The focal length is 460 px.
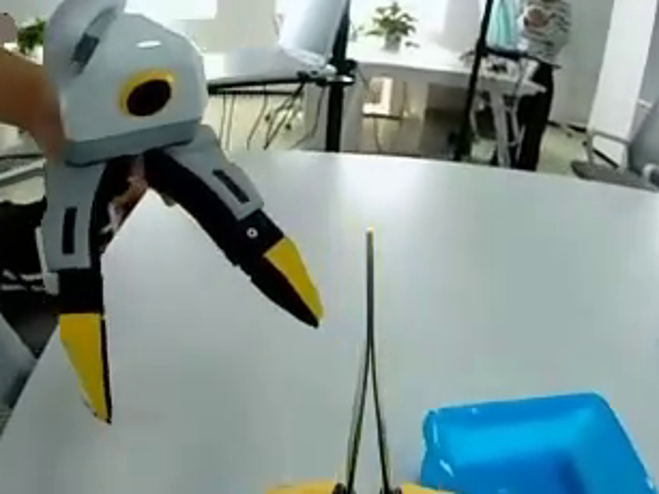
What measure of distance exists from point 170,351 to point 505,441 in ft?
0.805

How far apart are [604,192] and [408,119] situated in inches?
100.28

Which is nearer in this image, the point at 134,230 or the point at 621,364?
the point at 621,364

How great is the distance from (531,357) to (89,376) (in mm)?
321

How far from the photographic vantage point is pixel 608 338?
363mm

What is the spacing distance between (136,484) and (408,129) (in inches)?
123.28

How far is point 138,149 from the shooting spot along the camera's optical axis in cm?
21.9

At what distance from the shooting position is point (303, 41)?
85.3 centimetres

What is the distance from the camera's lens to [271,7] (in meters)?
3.801

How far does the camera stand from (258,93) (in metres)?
4.262

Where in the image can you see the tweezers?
(370, 359)

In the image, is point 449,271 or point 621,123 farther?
point 621,123

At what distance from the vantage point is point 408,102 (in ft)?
10.244

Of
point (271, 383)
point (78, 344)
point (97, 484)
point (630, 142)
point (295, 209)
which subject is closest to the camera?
point (78, 344)

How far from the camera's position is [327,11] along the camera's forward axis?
765 millimetres

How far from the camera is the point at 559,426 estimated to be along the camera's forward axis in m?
0.241

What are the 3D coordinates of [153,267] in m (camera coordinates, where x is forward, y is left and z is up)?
(0.421, 0.172, -0.018)

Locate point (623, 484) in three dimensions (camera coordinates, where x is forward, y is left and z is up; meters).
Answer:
(0.193, -0.166, -0.134)
